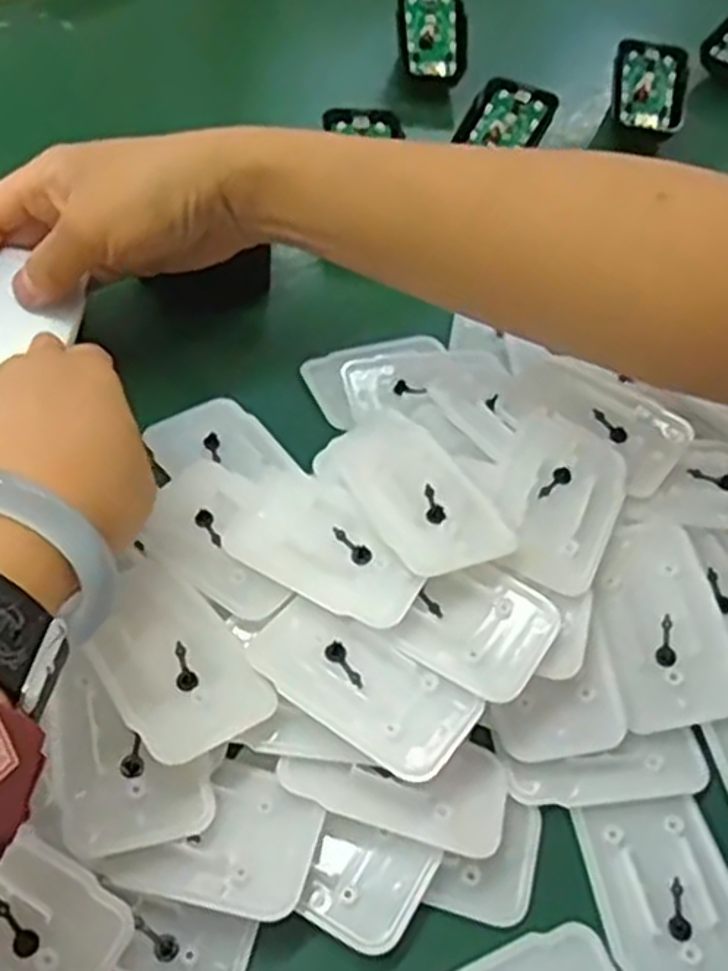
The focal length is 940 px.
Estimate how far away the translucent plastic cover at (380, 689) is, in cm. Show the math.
Endpoints: (262, 627), (456, 750)
Actual size ≈ 7.1 cm
Apparent size = √((456 − 262)² + (750 − 627)²) = 230 px
Depth = focal length × actual size ÷ apparent size = 940 × 7.1 ÷ 230 = 29.0 cm
